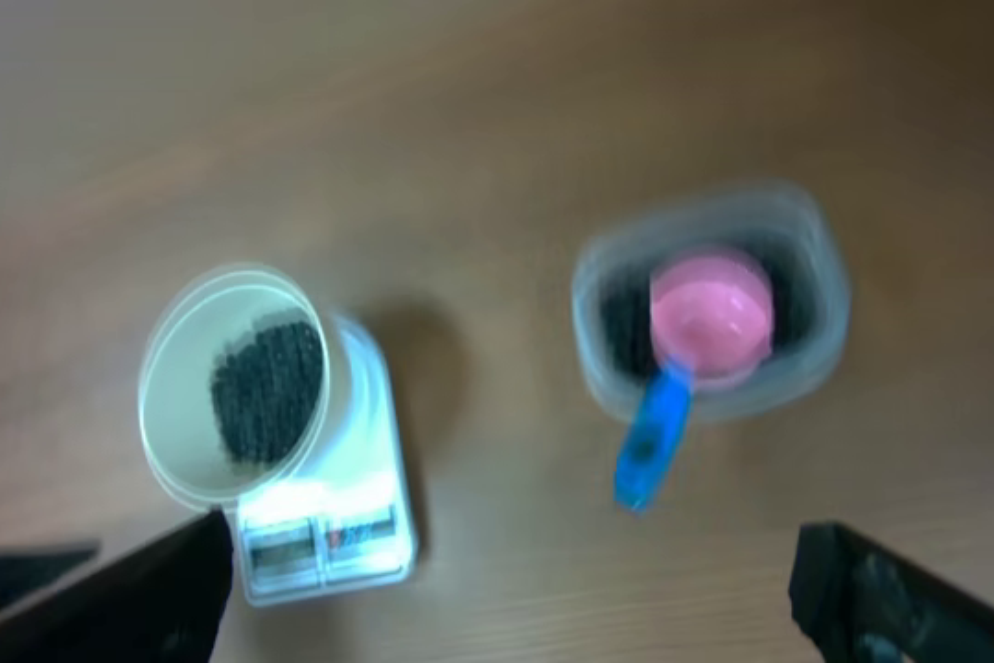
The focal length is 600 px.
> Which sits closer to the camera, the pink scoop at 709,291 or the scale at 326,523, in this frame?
pink scoop
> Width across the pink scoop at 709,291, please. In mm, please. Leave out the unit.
73
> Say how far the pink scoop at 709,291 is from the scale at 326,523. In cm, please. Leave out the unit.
34.1
